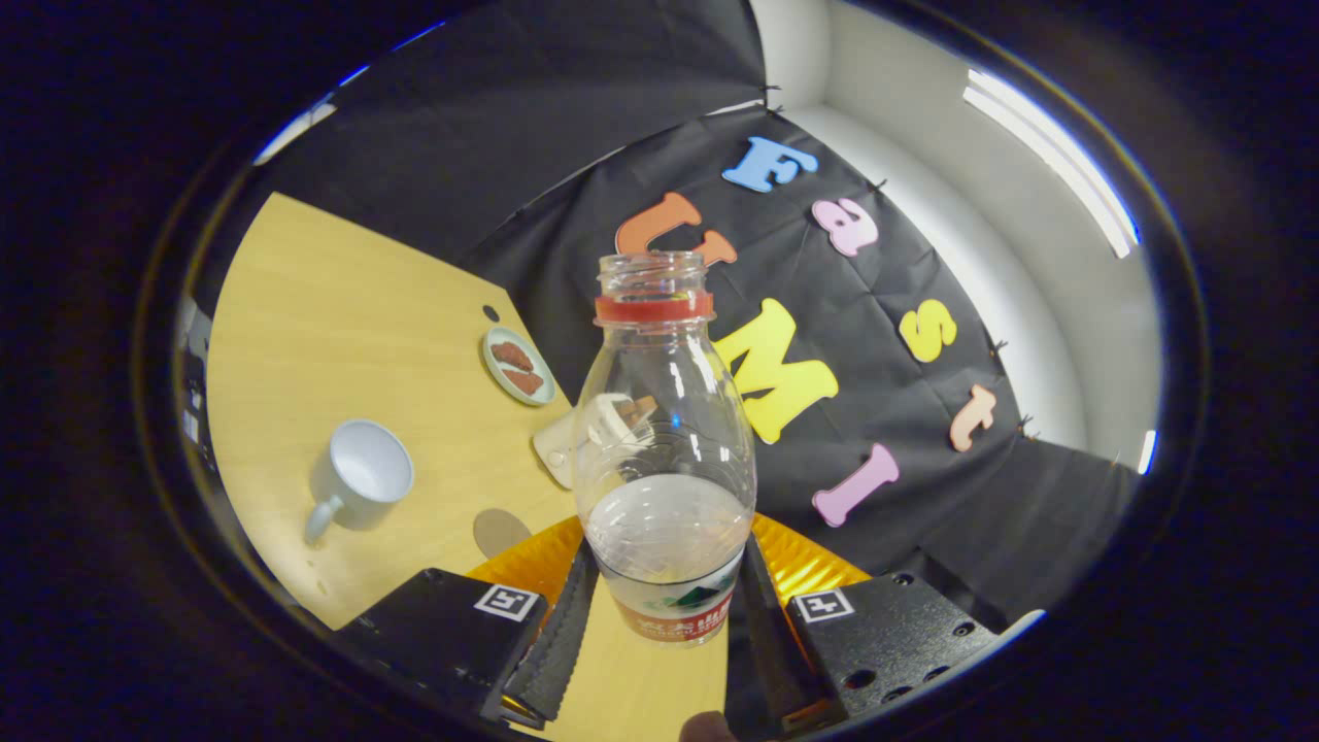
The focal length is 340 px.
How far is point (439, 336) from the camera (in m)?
0.53
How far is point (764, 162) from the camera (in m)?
0.97
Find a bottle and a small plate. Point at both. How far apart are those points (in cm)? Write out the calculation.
Bottle: at (666, 462), depth ≈ 8.9 cm
Small plate: at (501, 336), depth ≈ 68.7 cm
Offset in the image plane ≈ 40.4 cm
Depth offset = 68.7 - 8.9 = 59.8 cm
Distance = √(offset in the image plane² + depth offset²) = √(40.4² + 59.8²) = 72.2 cm
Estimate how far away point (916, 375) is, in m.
0.87
